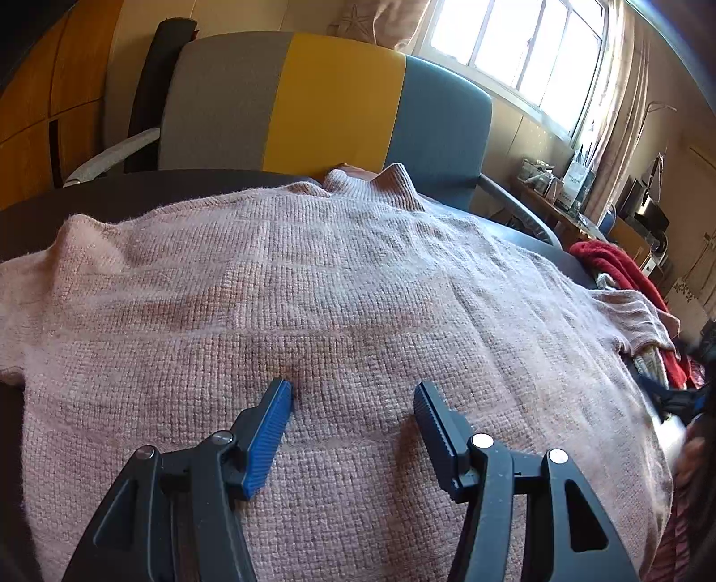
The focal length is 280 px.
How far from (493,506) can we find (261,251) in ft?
0.693

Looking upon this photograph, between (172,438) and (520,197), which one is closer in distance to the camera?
(172,438)

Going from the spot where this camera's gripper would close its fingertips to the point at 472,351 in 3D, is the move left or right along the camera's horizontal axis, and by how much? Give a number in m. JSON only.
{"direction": "right", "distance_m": 0.082}

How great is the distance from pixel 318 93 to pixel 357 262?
74.4cm

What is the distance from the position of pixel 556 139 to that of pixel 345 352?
1.961m

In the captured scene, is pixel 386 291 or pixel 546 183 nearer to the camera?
pixel 386 291

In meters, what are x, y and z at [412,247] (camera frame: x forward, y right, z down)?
(0.263, 0.058, -0.062)

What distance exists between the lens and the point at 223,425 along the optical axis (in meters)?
0.106

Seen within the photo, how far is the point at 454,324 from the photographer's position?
7.54 inches

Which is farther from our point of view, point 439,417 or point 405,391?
point 405,391

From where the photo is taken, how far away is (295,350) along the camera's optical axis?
146mm

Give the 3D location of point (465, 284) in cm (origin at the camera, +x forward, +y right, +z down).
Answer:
(23.6, 10.2, -2.4)

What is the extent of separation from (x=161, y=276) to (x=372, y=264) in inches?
6.58

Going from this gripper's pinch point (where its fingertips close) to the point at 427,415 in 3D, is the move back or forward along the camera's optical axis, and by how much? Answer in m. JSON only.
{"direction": "back", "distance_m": 0.030}

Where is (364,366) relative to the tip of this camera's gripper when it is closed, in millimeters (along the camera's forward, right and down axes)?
(18, 6, -4)

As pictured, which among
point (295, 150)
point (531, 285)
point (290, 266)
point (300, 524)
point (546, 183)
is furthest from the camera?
point (546, 183)

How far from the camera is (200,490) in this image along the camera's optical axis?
53 millimetres

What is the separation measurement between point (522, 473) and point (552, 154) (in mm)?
1968

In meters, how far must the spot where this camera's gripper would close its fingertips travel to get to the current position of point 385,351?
0.036

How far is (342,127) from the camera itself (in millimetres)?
728

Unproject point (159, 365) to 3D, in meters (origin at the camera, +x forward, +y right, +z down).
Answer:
(0.118, -0.104, 0.029)

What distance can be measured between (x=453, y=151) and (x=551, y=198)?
696mm

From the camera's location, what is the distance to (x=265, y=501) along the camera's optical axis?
8.8 cm

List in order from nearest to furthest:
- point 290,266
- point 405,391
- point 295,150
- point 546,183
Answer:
1. point 405,391
2. point 290,266
3. point 295,150
4. point 546,183

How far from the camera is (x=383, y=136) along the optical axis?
2.538 feet

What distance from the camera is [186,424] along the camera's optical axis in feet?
0.336

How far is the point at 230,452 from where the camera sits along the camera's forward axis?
72 millimetres
